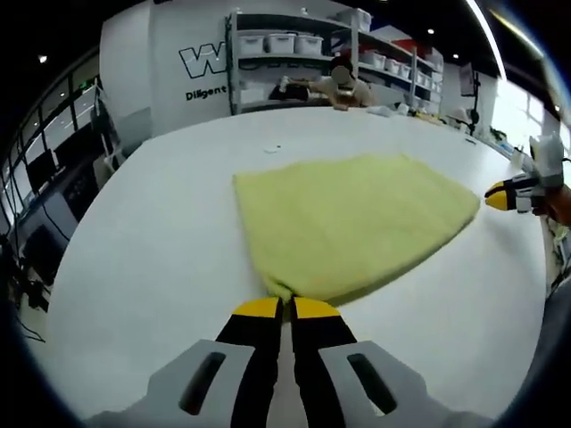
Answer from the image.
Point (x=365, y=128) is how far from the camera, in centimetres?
53.8 cm

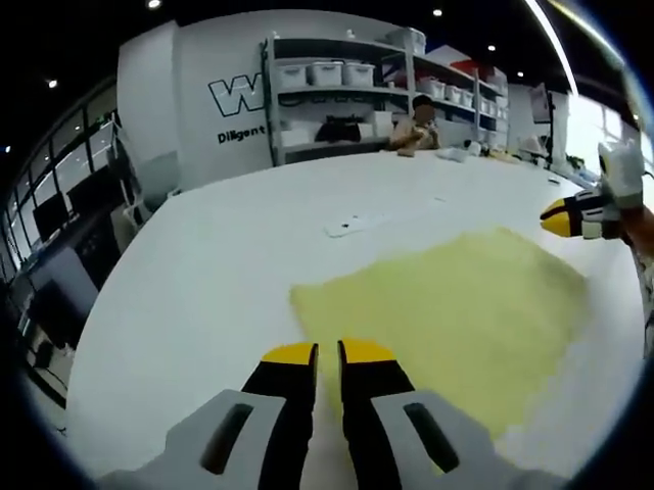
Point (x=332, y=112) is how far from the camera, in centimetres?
226.6 cm

